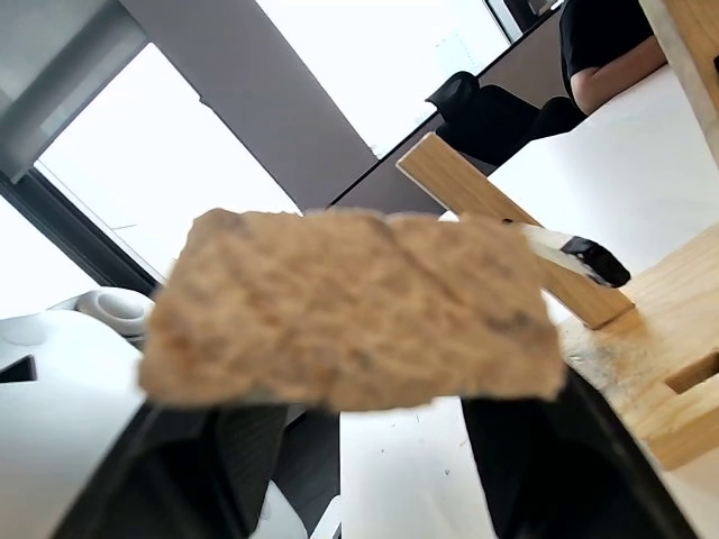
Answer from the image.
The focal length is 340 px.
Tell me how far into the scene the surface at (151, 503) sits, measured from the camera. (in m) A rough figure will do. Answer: 0.05 metres
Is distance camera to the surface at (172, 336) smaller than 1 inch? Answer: nope
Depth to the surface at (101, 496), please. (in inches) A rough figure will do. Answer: 2 inches
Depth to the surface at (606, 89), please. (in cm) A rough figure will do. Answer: 78 centimetres
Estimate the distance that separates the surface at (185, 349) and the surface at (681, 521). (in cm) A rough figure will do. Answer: 8 centimetres
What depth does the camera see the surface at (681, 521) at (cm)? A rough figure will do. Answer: 5 centimetres
